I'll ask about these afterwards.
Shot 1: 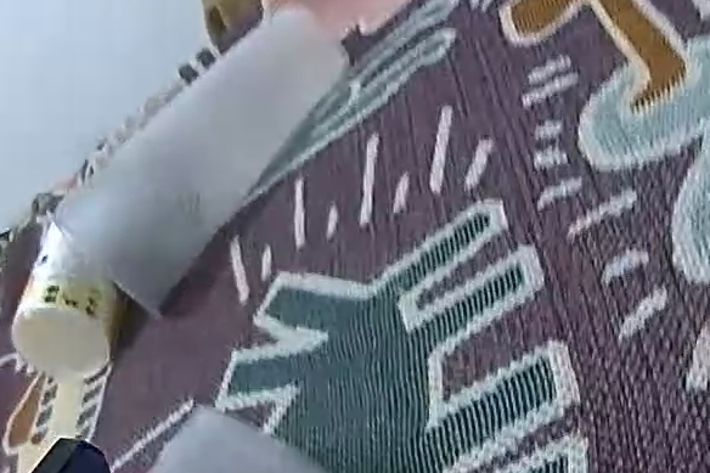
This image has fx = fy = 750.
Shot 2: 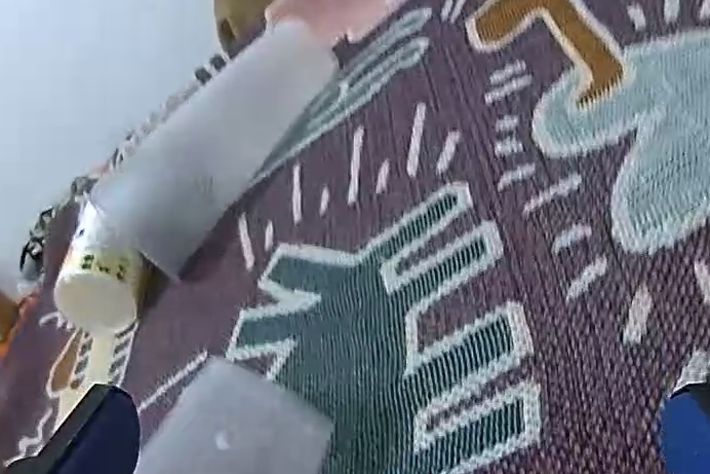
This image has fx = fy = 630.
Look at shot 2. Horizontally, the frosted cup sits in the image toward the left.
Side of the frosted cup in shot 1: left.
